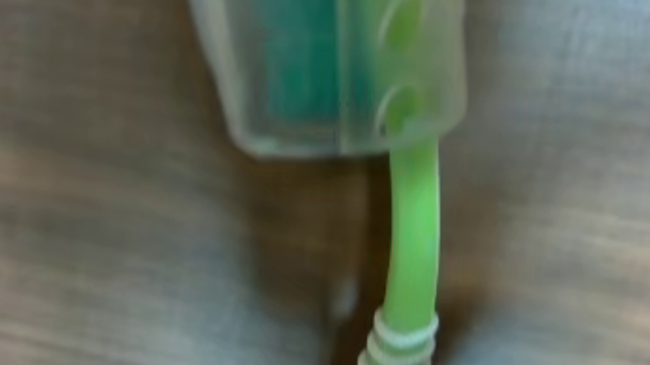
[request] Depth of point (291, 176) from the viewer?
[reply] 7.9 centimeters.
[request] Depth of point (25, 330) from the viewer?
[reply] 9.3 centimeters.
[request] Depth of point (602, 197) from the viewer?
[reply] 7.5 centimeters.
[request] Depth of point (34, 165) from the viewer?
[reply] 8.3 centimeters.
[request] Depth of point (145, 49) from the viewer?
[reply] 7.5 centimeters.
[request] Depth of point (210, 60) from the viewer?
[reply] 7.4 centimeters.
